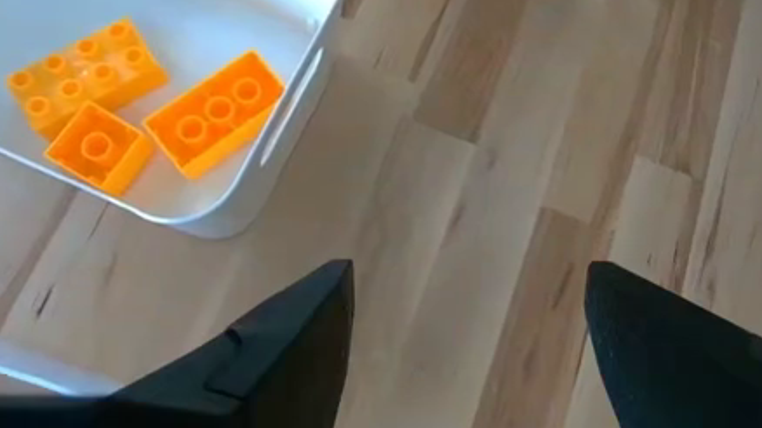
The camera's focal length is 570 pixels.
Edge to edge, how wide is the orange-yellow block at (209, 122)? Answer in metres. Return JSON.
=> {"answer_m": 0.034}
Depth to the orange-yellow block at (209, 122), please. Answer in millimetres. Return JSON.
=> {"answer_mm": 271}
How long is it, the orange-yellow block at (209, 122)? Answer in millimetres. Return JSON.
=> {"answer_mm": 64}
